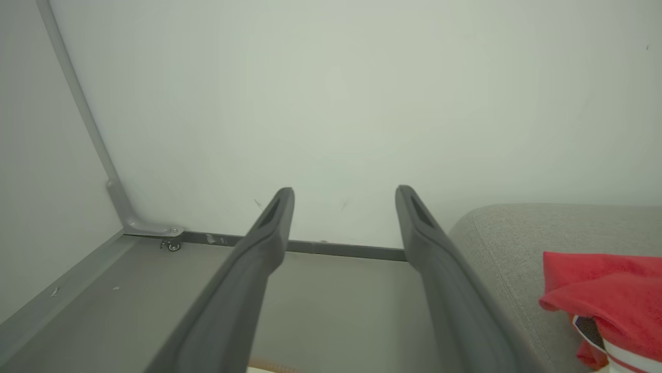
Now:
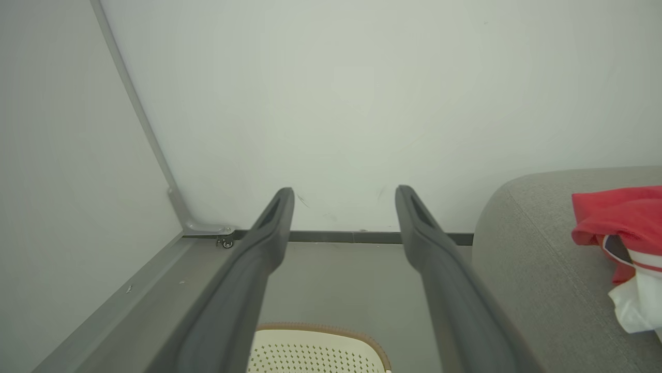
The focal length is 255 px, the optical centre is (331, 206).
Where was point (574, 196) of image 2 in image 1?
[545, 254]
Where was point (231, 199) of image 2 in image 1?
[181, 198]
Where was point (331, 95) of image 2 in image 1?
[296, 95]
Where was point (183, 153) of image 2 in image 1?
[125, 141]
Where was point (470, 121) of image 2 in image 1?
[441, 139]
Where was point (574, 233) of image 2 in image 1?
[542, 302]
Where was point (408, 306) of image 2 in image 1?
[364, 328]
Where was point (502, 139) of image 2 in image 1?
[472, 161]
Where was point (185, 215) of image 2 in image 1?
[126, 212]
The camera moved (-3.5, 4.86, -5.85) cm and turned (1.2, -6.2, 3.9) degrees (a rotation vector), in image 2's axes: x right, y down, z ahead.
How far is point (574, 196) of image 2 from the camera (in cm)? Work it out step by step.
In image 1: (545, 254)
Lens distortion: too large to triangulate
Estimated depth ≈ 27.1 cm
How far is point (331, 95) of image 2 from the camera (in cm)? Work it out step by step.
In image 1: (296, 95)
Lens distortion: small
With the camera's turn undone = (296, 95) rotated by (-1.2, 6.2, -3.9) degrees = (317, 104)
Shift in x = 317 - 331 = -14 px
Pixels from centre = 317 - 331 = -14 px
Depth = (focal length × move right - pixels from centre × move ahead) / shift = (255 × (-3.5) - (-14) × (-5.85)) / (-14) = (-892.5 - 81.9) / (-14) = -974.4 / (-14) = 69.6 cm
